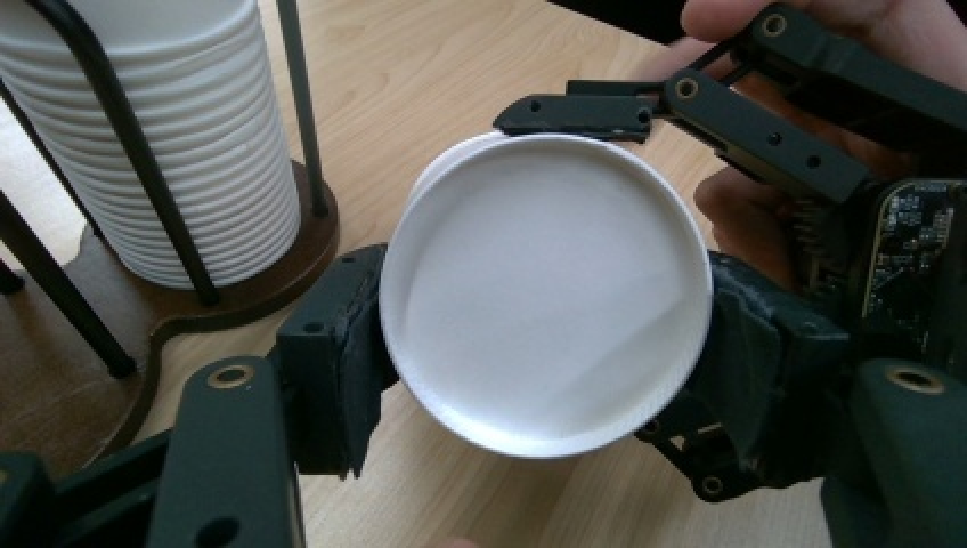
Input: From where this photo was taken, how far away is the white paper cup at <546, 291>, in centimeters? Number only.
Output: 8.8
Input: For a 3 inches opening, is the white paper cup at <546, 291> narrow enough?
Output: yes
